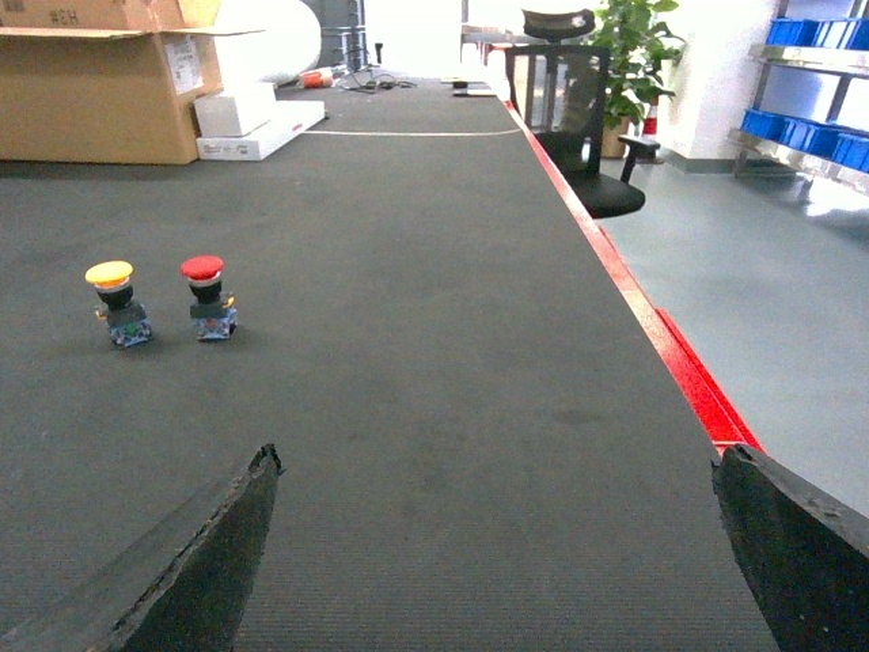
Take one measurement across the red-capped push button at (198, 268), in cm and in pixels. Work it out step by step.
Physical size: about 3.7 cm
Opposite edges: (181, 268), (222, 268)
Size in the image = 222 - 181 = 41 px
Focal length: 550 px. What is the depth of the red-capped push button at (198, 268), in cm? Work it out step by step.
Depth = focal length * physical size / size in the image = 550 * 3.7 / 41 = 49.6 cm
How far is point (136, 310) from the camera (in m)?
0.52
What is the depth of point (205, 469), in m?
0.39
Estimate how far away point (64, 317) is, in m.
0.58
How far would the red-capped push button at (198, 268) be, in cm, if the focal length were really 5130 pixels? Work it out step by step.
Depth = focal length * physical size / size in the image = 5130 * 3.7 / 41 = 463.0 cm
